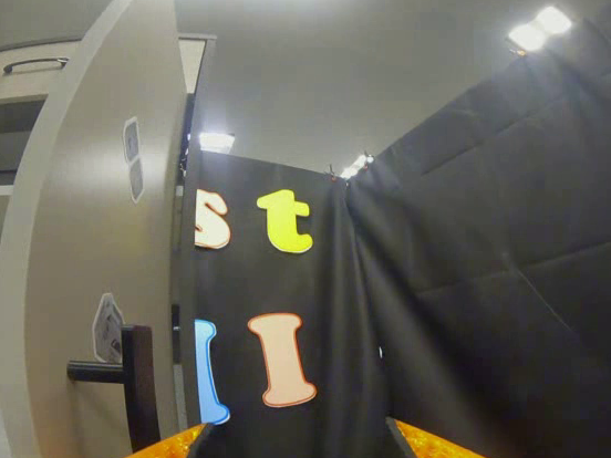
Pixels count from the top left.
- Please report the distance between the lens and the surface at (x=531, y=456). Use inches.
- 21 inches.
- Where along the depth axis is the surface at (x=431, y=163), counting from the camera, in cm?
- 97 centimetres.
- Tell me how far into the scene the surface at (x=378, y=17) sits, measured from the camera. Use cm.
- 135 centimetres.
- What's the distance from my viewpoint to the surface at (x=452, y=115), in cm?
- 92 centimetres.
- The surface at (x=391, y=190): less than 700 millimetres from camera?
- Nope.
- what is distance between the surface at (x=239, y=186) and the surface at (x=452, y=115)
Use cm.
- 70 centimetres.
